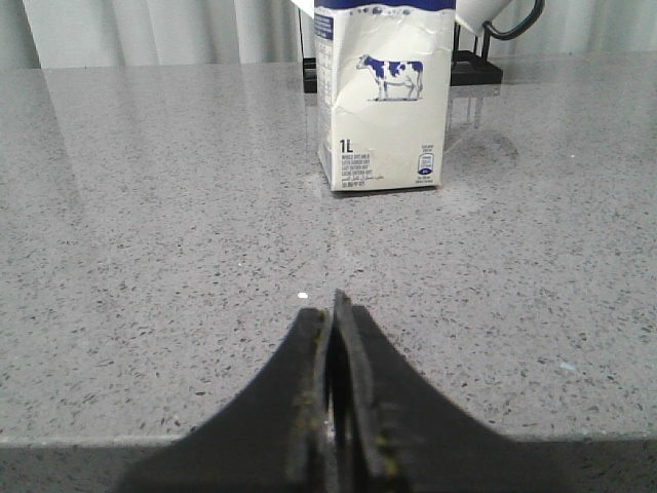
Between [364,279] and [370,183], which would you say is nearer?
[364,279]

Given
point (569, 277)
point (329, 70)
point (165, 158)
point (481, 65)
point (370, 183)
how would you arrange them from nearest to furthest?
point (569, 277)
point (329, 70)
point (370, 183)
point (165, 158)
point (481, 65)

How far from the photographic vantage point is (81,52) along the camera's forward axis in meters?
0.712

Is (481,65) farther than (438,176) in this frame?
Yes

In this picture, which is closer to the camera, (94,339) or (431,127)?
(94,339)

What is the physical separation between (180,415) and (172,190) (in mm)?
199

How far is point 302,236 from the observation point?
0.932 feet

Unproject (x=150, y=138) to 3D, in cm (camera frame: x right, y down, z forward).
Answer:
(-15.6, -7.7, 44.5)

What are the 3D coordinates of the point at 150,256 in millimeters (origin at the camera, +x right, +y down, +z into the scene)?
(-95, 16, 271)

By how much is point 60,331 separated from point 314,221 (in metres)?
0.143

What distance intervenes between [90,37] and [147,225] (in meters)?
0.526

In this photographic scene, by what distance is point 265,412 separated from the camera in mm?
70

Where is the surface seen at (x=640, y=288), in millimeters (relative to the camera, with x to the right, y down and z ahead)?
(142, 28, 234)

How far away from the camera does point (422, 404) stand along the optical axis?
72 mm

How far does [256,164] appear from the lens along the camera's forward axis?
382mm

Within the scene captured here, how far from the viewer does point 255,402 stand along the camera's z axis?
74 millimetres

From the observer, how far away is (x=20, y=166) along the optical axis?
392mm

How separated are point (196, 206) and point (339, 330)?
23.7 centimetres

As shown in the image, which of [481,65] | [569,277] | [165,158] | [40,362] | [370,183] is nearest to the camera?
[40,362]

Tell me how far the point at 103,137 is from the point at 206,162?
4.86 inches

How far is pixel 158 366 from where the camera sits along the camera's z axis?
19.8 centimetres

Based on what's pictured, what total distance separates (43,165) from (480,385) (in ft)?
1.180

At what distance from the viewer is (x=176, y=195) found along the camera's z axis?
33.9 cm
